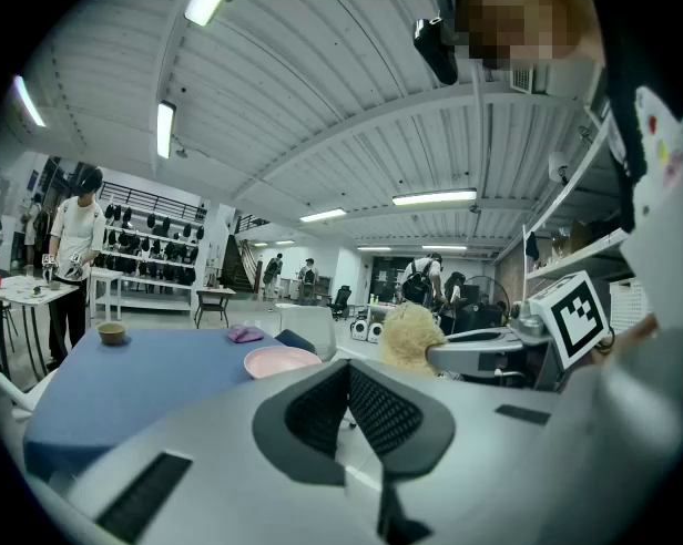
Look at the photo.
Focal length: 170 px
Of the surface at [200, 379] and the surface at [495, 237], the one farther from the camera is the surface at [495, 237].
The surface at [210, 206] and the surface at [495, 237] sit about 6.35 metres from each other.
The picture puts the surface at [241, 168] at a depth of 2.19 metres.
